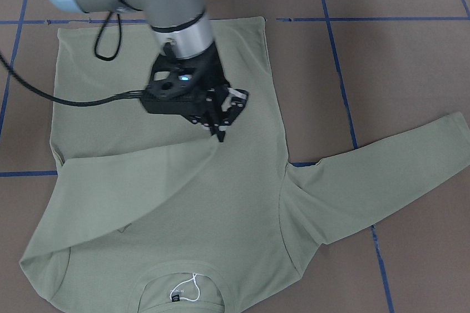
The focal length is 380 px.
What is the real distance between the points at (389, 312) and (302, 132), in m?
0.39
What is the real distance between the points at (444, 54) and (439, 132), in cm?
24.4
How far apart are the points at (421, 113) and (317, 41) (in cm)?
30.3
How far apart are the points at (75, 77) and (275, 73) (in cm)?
48.2
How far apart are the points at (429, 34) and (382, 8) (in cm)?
13.9
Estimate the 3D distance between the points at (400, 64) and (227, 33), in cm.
44.5
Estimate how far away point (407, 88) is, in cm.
94.7
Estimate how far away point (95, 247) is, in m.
0.75
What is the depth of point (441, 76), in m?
0.97
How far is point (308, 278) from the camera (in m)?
0.75
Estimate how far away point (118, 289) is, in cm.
72.8
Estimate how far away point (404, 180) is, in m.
0.85
